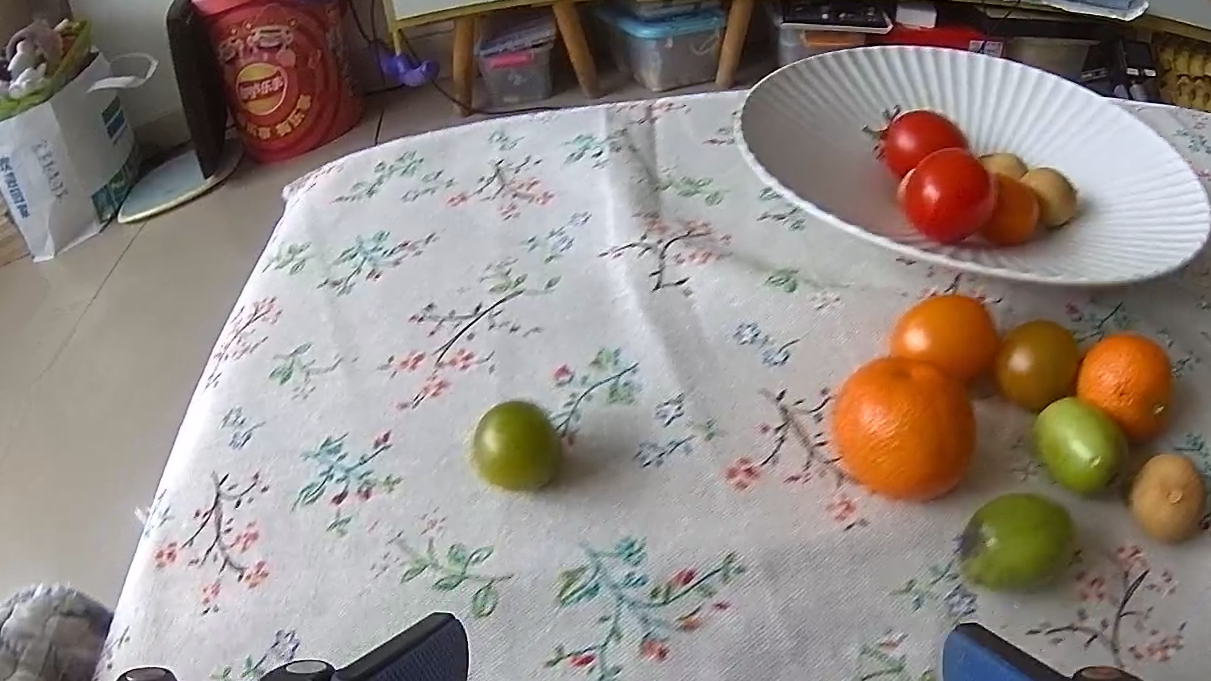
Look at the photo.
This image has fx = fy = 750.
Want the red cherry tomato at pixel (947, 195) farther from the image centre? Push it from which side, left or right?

left

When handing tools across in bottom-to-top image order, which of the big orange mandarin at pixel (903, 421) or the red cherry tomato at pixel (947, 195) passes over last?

the red cherry tomato

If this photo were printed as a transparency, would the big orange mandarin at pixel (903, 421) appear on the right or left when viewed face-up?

right

